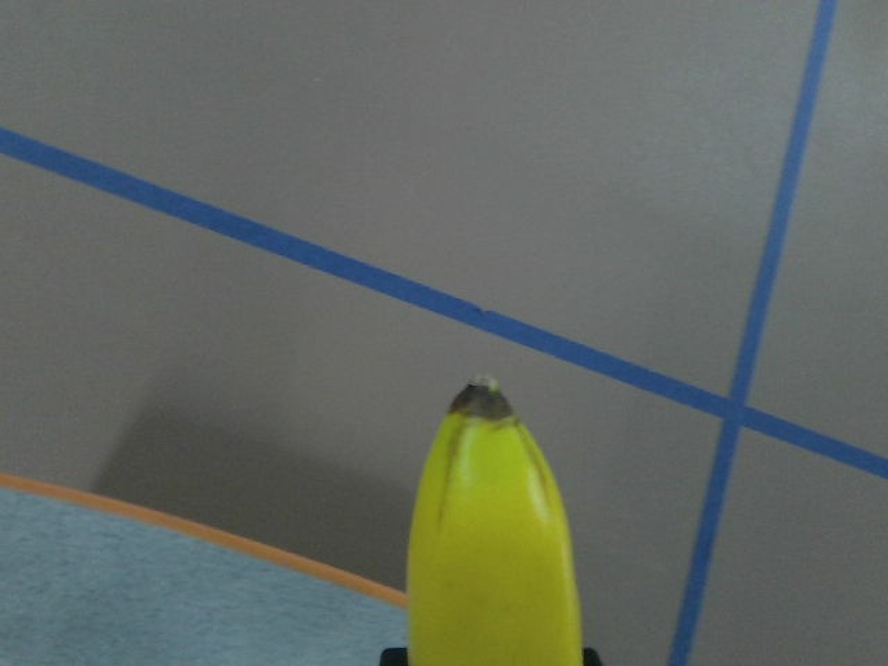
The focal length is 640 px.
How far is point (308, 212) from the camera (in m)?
0.280
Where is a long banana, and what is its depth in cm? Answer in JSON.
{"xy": [491, 583], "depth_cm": 13.8}
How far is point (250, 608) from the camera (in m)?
0.211
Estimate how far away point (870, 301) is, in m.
0.337
